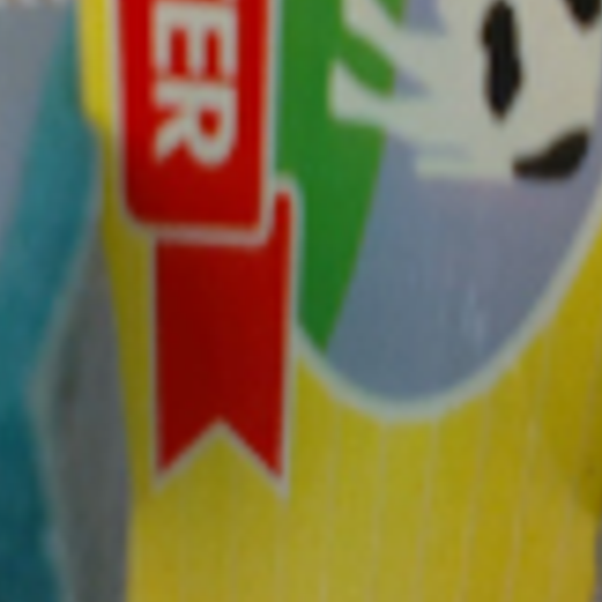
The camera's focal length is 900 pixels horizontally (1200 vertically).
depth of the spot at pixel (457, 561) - 2.4 inches.
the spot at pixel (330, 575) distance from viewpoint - 2.4 inches.
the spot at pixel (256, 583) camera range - 2.4 inches.
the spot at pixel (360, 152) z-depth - 2.0 inches.
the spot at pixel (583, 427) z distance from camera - 2.3 inches.
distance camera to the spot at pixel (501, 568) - 2.4 inches.
